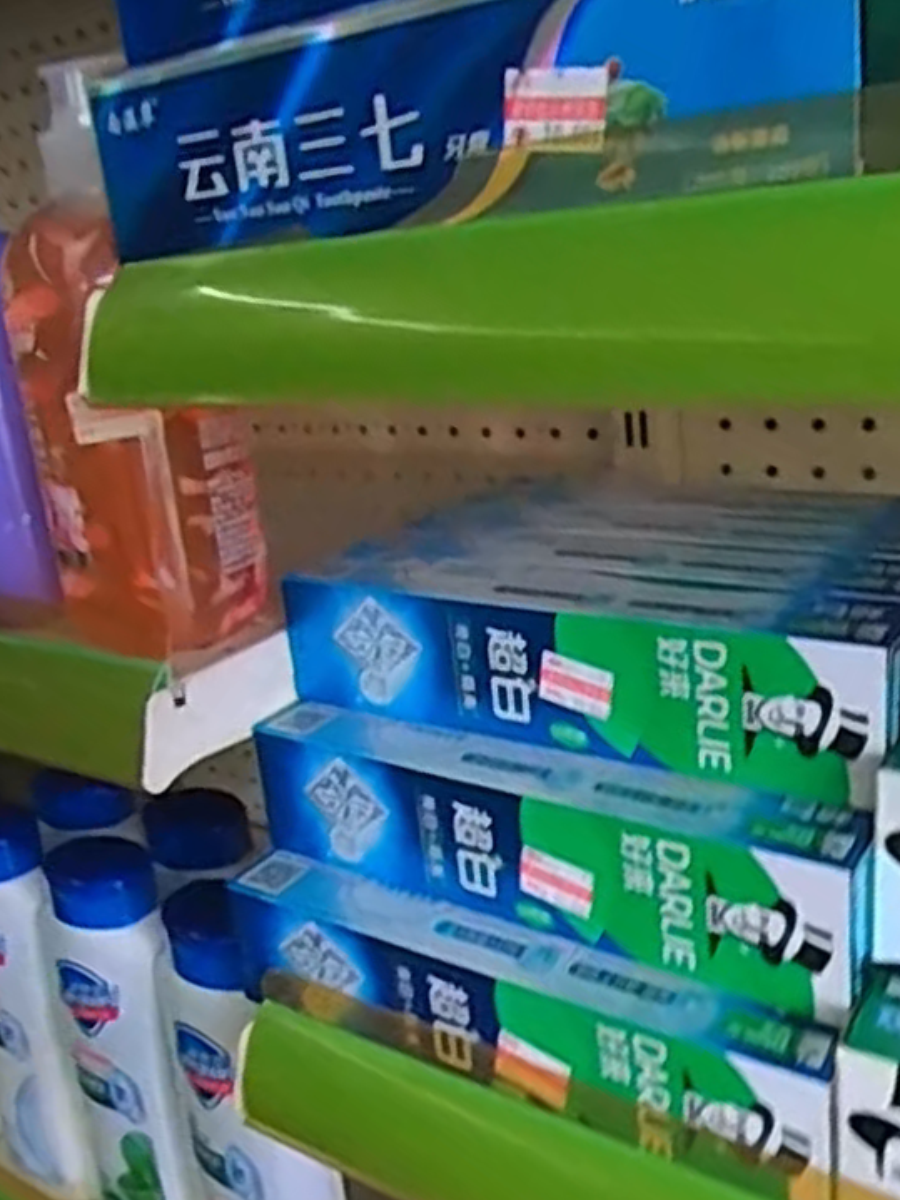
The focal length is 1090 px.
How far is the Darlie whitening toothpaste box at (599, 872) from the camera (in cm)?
32.5
